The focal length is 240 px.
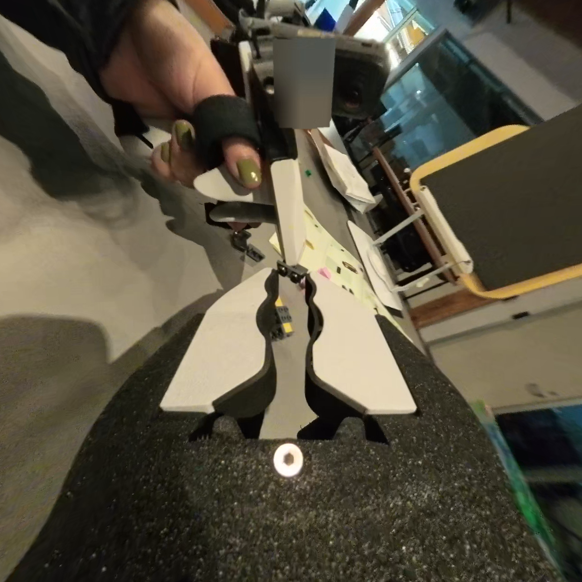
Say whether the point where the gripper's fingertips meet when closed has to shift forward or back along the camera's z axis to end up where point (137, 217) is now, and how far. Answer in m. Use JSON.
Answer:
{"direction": "forward", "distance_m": 0.031}

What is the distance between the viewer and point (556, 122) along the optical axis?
47.2 centimetres

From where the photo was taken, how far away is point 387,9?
4.512m

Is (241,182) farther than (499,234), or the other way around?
(499,234)

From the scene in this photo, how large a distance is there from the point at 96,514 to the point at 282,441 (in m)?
0.034

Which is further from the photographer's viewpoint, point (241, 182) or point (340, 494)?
point (241, 182)

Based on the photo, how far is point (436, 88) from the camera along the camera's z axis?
14.061ft

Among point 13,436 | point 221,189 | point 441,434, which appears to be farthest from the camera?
point 221,189

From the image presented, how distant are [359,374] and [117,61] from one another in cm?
20.1

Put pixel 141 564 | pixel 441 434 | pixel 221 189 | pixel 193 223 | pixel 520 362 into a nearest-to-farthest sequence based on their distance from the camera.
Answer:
1. pixel 141 564
2. pixel 441 434
3. pixel 221 189
4. pixel 193 223
5. pixel 520 362

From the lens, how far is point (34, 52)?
0.557 feet

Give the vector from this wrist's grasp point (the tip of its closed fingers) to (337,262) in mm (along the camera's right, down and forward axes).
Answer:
(76, -37, 259)

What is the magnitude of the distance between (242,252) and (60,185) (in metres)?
0.135

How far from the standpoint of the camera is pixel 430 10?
428.7 cm

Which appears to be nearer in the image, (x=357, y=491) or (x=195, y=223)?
(x=357, y=491)

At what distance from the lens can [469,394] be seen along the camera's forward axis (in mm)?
3170

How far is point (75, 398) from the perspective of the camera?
0.362ft

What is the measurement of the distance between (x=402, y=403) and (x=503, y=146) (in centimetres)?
67.8

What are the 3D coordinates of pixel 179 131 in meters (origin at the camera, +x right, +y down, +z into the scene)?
(-0.065, -0.093, 0.142)

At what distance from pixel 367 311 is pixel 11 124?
0.221 metres

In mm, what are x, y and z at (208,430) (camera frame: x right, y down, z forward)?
(-21, 36, 62)

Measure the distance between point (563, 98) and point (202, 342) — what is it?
196.85 inches

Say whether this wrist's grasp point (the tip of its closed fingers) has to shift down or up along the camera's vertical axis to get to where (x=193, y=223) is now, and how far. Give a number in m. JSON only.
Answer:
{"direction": "up", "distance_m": 0.049}

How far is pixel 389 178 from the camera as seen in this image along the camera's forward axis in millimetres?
2139

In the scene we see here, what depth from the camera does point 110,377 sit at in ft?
0.404

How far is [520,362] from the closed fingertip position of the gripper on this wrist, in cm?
395.3

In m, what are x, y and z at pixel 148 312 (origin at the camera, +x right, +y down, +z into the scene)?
(-0.088, 0.014, 0.151)
